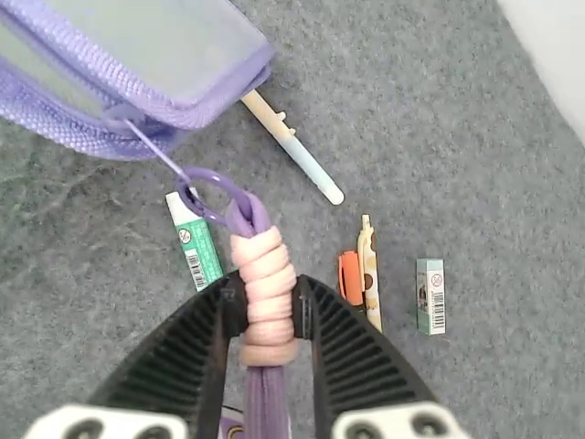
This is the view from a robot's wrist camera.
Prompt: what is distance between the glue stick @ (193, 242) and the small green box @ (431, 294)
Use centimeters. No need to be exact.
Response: 19

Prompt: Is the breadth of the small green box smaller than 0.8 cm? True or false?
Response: False.

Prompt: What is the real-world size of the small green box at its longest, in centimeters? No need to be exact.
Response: 6

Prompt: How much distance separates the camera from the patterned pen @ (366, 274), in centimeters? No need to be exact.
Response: 32

